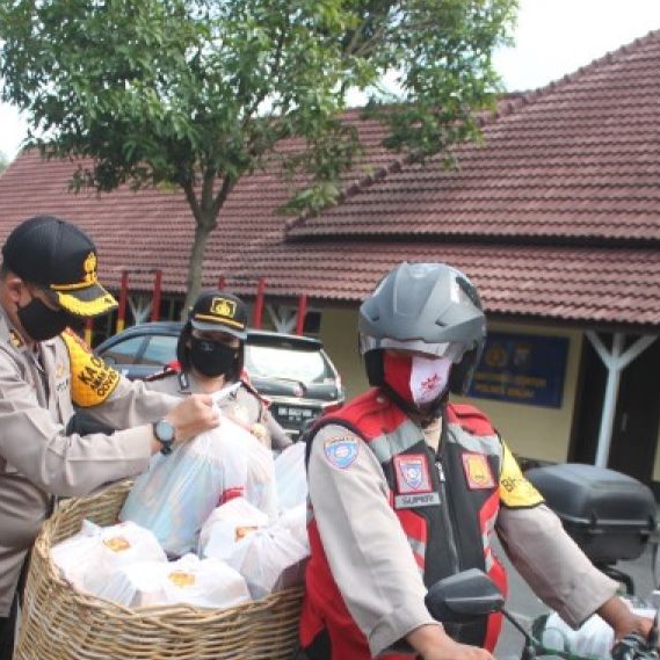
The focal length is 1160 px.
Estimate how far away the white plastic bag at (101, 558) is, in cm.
294.9
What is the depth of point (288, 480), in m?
3.838
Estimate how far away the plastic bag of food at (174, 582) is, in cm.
281.6
